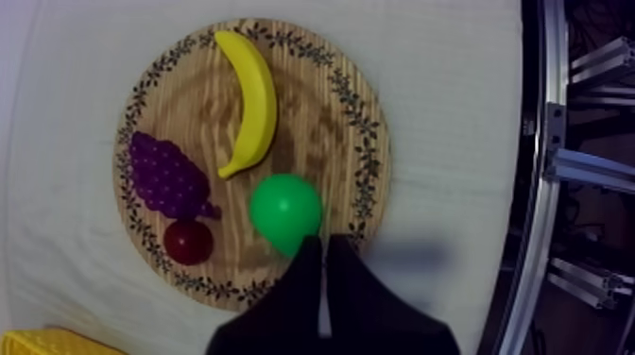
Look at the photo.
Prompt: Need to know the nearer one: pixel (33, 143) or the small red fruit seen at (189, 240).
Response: the small red fruit seen at (189, 240)

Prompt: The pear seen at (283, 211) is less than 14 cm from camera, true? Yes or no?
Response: no

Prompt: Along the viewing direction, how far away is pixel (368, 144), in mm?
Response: approx. 370 mm

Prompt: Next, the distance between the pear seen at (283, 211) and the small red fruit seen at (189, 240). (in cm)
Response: approx. 11.3 cm

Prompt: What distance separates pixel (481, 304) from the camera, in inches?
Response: approx. 14.2 in

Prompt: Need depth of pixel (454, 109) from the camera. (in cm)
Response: approx. 36.4 cm

